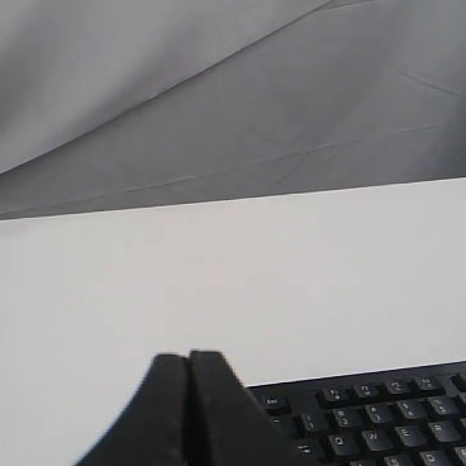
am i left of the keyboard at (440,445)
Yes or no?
Yes.

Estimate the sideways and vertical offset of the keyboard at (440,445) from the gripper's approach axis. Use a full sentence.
The alignment correction needed for the keyboard at (440,445) in the gripper frame is 135mm to the right and 138mm down.

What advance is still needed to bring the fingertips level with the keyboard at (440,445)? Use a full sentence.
In the pointing direction, the distance still to close between the jaws and the keyboard at (440,445) is 176mm.

